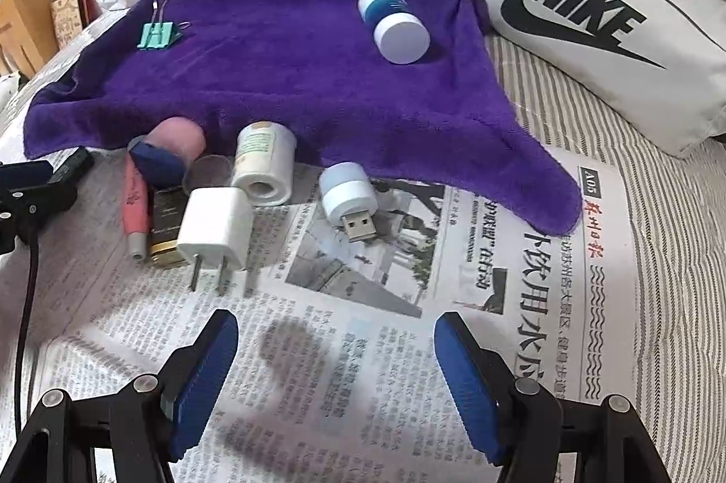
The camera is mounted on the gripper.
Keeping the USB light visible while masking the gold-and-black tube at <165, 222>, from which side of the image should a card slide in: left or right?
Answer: left
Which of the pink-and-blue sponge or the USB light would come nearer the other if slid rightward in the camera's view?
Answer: the pink-and-blue sponge
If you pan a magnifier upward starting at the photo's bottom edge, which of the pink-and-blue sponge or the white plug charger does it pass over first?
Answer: the white plug charger
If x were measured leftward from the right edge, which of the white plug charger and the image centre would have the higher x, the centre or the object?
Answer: the object
